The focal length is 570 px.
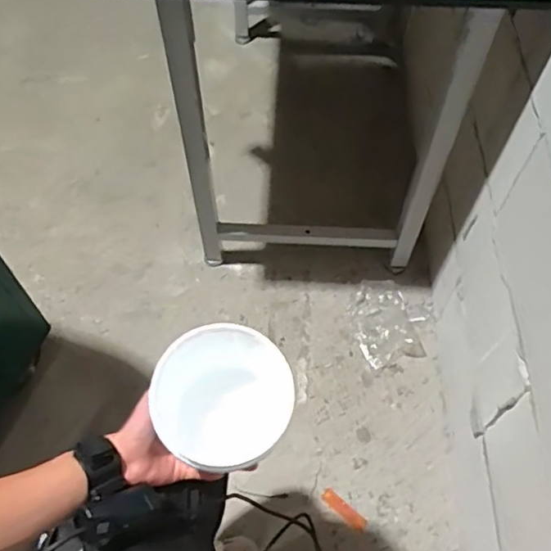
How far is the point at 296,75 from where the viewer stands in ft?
4.911

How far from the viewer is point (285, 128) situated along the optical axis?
58.32 inches

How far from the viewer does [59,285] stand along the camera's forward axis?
1244 mm

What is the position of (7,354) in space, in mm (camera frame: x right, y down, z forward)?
(-514, 149, 1104)

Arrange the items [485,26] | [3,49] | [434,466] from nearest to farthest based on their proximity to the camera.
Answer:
1. [485,26]
2. [434,466]
3. [3,49]

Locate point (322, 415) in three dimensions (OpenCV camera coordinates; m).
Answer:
(0.093, 0.276, 1.136)

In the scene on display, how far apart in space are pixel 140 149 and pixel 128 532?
108.7 centimetres

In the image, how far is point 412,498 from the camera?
3.522 ft

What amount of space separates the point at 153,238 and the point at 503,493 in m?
0.860

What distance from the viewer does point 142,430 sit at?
558 mm

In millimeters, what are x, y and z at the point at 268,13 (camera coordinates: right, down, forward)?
(-20, -699, 1497)

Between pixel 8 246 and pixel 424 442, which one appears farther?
pixel 8 246

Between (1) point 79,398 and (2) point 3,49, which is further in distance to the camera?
(2) point 3,49

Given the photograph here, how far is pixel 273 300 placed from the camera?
1.242 metres

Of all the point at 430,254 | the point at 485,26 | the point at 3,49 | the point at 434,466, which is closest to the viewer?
the point at 485,26

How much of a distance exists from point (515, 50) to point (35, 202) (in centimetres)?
105.4

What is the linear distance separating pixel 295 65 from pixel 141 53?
40.7cm

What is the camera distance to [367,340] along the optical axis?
1201 millimetres

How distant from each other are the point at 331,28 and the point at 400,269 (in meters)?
0.711

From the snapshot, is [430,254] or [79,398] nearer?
[79,398]

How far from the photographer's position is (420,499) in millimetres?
1071

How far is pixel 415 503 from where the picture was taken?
42.07 inches

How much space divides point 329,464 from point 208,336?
66.1 cm
